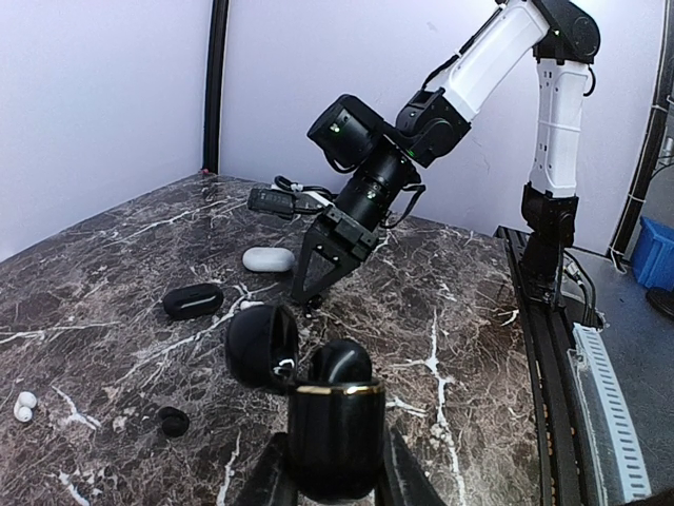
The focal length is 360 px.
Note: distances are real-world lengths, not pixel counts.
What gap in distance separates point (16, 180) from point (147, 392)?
43.0cm

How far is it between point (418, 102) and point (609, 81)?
521 mm

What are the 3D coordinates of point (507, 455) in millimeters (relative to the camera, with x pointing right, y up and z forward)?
(148, -166, 241)

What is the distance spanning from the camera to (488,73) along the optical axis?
0.347 m

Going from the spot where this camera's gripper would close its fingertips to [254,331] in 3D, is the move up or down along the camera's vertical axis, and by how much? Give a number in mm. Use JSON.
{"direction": "up", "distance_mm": 37}

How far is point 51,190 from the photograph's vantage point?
1.573 feet

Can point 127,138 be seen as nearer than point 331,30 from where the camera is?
Yes

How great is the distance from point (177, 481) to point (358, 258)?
0.889ft

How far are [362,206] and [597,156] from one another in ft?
1.946

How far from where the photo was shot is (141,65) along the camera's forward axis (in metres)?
0.588

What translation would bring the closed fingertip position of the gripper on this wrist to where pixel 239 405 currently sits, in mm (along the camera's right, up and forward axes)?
(-75, -69, 180)

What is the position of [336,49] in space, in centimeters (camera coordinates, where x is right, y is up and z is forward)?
(1.8, 44.3, 69.5)

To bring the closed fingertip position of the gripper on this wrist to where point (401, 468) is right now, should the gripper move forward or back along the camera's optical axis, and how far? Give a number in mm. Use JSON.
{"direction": "back", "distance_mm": 22}

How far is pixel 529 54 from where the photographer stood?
569 millimetres

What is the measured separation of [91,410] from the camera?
0.233 meters

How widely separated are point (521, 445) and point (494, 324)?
7.07 inches

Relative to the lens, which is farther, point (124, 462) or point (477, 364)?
point (477, 364)

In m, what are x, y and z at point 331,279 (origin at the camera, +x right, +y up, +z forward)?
(0.003, -0.027, 0.390)

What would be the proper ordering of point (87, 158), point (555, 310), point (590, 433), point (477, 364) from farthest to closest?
1. point (87, 158)
2. point (555, 310)
3. point (477, 364)
4. point (590, 433)

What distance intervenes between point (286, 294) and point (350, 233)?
11.4 cm

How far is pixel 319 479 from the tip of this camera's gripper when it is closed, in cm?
2.9

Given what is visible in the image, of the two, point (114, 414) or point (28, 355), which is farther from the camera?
point (28, 355)

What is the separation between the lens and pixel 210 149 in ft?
2.870

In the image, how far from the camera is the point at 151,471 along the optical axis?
202mm

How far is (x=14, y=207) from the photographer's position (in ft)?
1.362

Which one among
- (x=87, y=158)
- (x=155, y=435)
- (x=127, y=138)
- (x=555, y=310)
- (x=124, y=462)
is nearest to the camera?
(x=124, y=462)

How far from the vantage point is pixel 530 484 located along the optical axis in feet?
0.705
